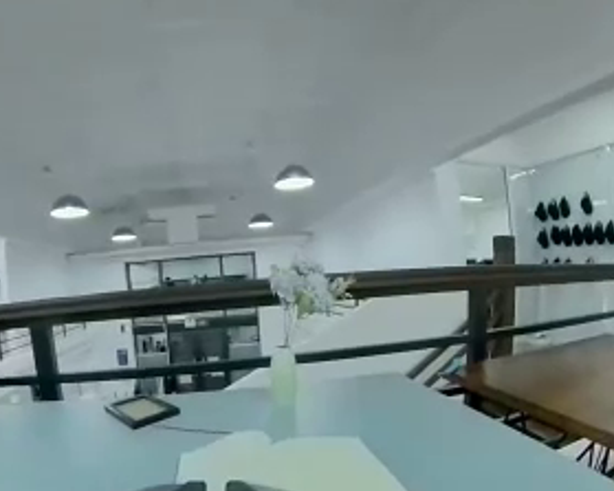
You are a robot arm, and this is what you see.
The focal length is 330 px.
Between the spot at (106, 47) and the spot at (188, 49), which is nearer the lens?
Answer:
the spot at (106, 47)
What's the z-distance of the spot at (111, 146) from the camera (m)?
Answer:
3.89 meters
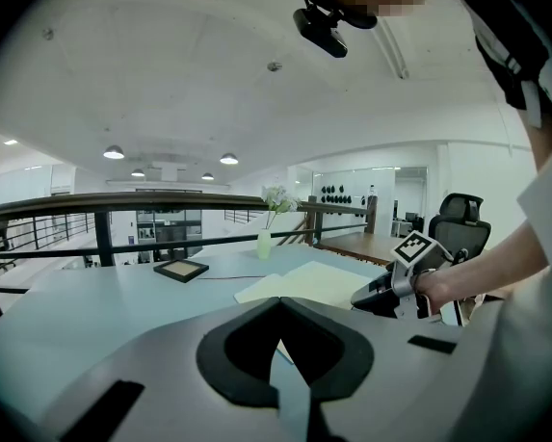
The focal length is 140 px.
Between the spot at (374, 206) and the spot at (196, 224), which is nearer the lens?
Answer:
the spot at (374, 206)
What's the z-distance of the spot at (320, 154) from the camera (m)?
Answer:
2.78 meters
